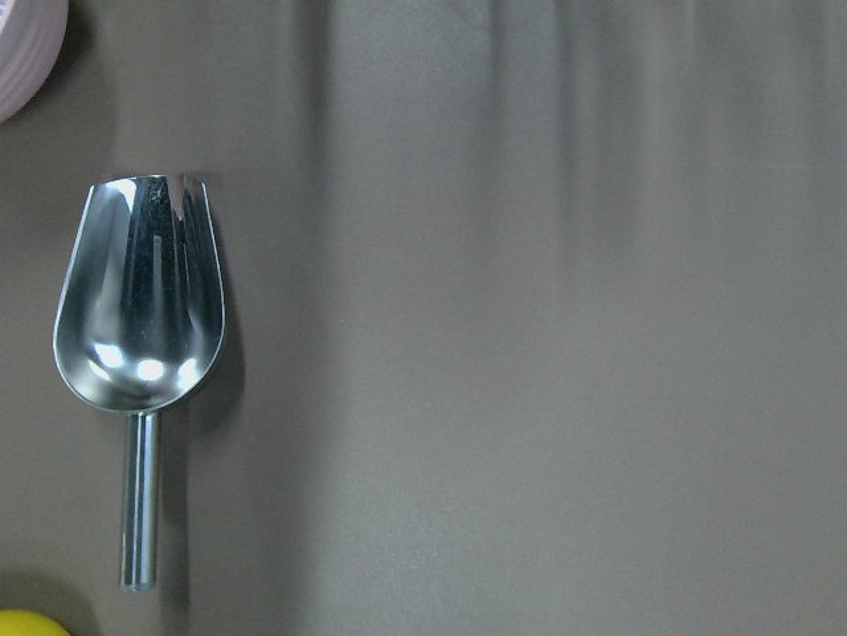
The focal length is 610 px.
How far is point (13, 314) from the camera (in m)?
0.387
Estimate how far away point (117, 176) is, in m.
0.387
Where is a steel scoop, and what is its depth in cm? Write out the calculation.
Position in the image: (139, 321)
Endpoints: (54, 355), (190, 391)
Size in pixels = √((190 − 54)² + (391 − 355)²) = 141 px
True size ≈ 8.0 cm
Distance from the camera = focal length × true size / size in pixels = 610 × 8.0 / 141 = 34.6 cm
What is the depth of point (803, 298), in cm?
38.2
